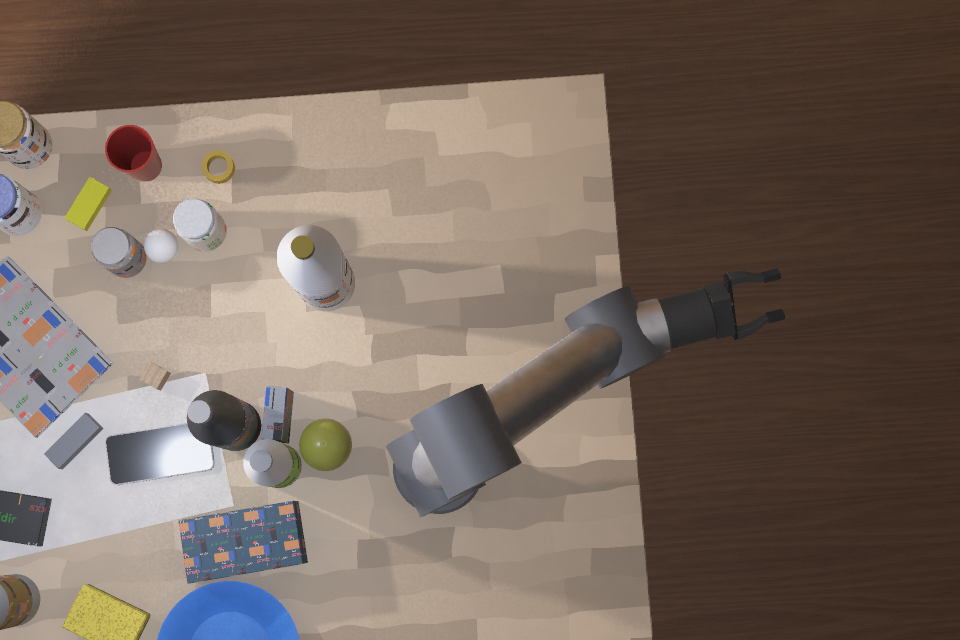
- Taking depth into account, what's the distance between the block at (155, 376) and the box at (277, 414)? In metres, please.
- 0.21 m
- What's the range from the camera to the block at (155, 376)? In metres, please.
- 2.26 m
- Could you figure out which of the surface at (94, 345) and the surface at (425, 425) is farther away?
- The surface at (94, 345)
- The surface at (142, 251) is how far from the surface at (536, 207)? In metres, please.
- 0.60 m
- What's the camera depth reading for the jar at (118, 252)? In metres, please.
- 2.21 m
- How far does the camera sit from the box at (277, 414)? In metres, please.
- 2.20 m
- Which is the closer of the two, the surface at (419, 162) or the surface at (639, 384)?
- The surface at (419, 162)
